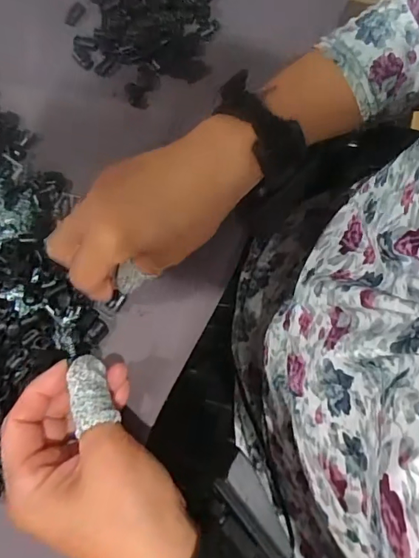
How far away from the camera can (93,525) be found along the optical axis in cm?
25.5

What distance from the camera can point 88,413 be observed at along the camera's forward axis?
27.3 centimetres

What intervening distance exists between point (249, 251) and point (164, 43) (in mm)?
208

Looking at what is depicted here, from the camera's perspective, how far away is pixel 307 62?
10.79 inches

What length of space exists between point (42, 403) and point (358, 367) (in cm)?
18.7

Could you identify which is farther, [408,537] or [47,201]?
[47,201]

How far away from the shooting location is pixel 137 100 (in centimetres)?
36.1

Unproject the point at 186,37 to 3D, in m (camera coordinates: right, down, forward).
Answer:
(-0.021, -0.214, 0.363)

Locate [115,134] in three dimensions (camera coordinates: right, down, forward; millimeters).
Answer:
(-77, -120, 358)

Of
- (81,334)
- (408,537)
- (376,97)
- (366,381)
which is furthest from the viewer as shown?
(81,334)

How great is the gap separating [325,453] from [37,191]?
271 mm

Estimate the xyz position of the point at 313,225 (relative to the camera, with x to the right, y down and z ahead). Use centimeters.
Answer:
(10.5, -5.4, 43.4)

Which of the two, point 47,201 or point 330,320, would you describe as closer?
point 330,320

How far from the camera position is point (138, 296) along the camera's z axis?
340 millimetres

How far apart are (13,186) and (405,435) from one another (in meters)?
0.31

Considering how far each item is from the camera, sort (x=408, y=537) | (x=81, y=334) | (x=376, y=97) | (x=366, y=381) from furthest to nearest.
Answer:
(x=81, y=334) → (x=376, y=97) → (x=366, y=381) → (x=408, y=537)

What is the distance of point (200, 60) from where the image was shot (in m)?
0.36

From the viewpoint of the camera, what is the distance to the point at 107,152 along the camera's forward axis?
357 mm

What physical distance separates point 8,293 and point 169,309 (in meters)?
0.11

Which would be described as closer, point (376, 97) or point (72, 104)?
point (376, 97)

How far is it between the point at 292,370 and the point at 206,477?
5.56 inches

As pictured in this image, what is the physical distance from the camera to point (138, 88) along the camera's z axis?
0.36 metres

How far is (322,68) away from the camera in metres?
0.27
